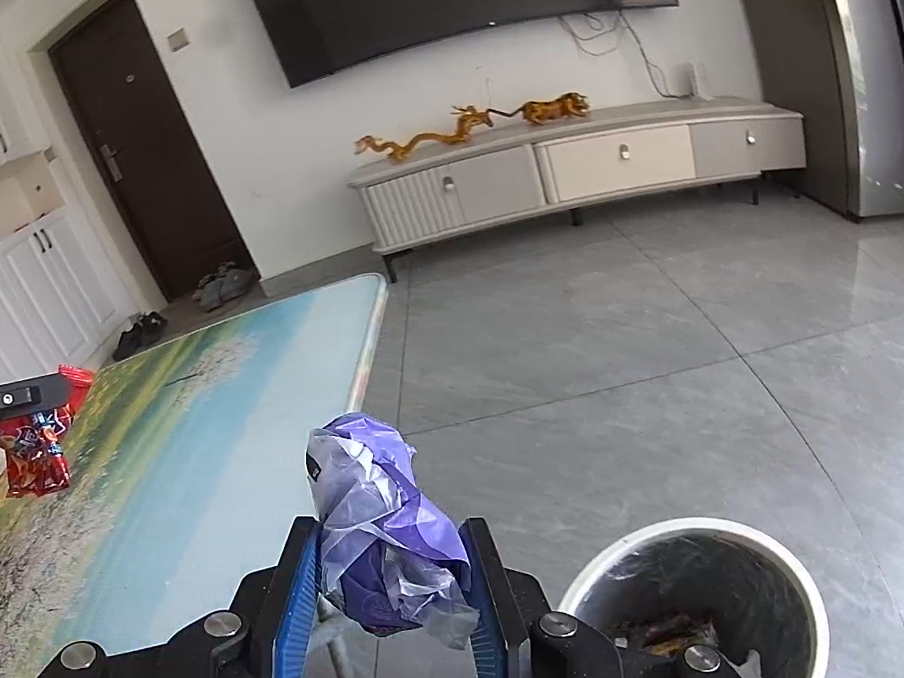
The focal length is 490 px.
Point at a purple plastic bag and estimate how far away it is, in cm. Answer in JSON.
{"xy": [394, 558], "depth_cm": 10.7}
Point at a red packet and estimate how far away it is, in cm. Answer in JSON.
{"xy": [30, 441], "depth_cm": 20.4}
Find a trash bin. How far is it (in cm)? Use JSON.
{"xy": [696, 565], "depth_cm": 37.9}
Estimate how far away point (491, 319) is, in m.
1.31
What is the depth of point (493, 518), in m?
0.79
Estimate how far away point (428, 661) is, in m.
0.62
